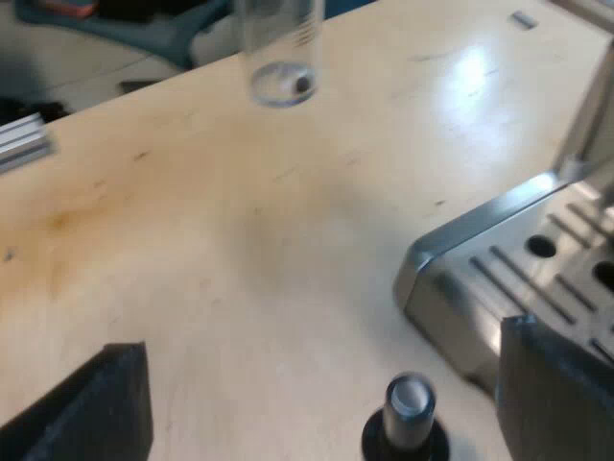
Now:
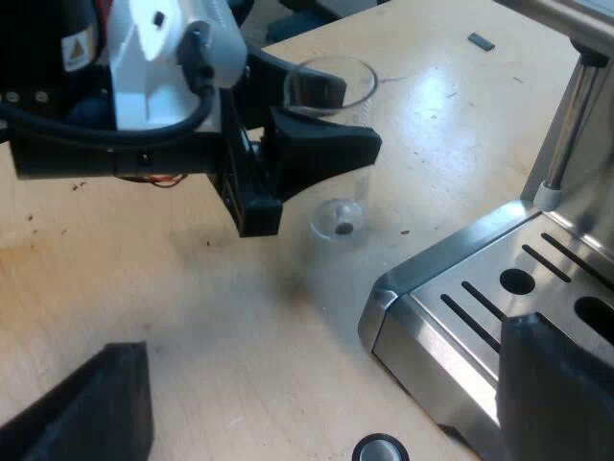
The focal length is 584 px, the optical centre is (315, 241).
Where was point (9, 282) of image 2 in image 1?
[80, 241]
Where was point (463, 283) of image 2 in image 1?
[492, 248]
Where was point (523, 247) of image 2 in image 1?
[549, 215]
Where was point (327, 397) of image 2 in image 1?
[363, 348]
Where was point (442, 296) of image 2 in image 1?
[471, 259]
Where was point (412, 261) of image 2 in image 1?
[444, 228]
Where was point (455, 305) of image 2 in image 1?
[483, 268]
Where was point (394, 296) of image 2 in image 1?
[426, 259]
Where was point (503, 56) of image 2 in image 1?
[543, 34]
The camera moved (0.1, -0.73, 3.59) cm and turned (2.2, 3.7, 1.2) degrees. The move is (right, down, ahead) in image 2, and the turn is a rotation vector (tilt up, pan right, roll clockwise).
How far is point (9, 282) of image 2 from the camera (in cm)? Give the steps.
Match in image 1: (80, 241)
Lens distortion: small
Without the rotation = (80, 241) rotated by (-2.2, -3.7, -1.2) degrees = (35, 269)
Parallax in x = 35 - 9 = 26 px
Pixels from centre = 35 - 315 = -280 px
Depth = (focal length × move right - pixels from centre × move ahead) / parallax = (584 × 0.1 - (-280) × 3.59) / 26 = (58.4 - (-1005.2)) / 26 = 1063.6 / 26 = 40.9 cm
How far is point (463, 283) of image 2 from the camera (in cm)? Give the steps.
Match in image 1: (492, 248)
Lens distortion: small
Without the rotation = (492, 248) rotated by (-2.2, -3.7, -1.2) degrees = (452, 267)
Parallax in y = 267 - 283 = -16 px
Pixels from centre = 267 - 241 = 26 px
Depth = (focal length × move down - pixels from centre × move ahead) / parallax = (584 × (-0.73) - 26 × 3.59) / (-16) = (-426.32 - 93.34) / (-16) = -519.66 / (-16) = 32.5 cm
